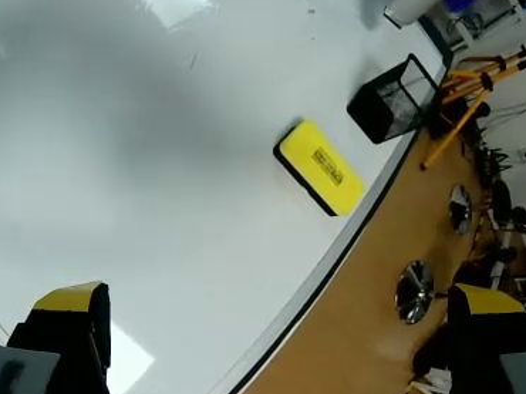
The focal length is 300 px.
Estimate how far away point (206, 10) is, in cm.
32.8
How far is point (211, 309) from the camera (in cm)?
25.2
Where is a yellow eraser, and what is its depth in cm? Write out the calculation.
Pixel: (304, 152)
Endpoints: (288, 132), (353, 208)
Size in the image = √((353 - 288)² + (208 - 132)²) = 100 px
Real size ≈ 11.3 cm
Depth = focal length × real size / size in the image = 300 × 11.3 / 100 = 33.9 cm
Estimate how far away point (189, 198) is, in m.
0.27
